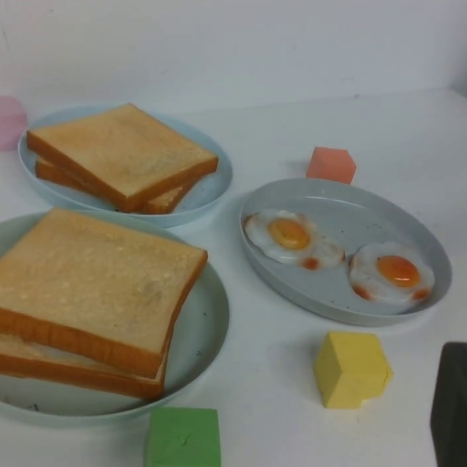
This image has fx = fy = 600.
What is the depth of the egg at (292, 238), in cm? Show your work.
Real span: about 9.1 cm
Endpoints: (244, 227), (343, 250)
Apparent span = sqrt((343 - 244)^2 + (250 - 227)^2) = 102 px
Depth = focal length * real span / apparent span = 600 * 9.1 / 102 = 53.5 cm
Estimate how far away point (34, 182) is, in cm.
49.8
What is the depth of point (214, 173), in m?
0.588
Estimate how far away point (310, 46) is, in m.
0.725
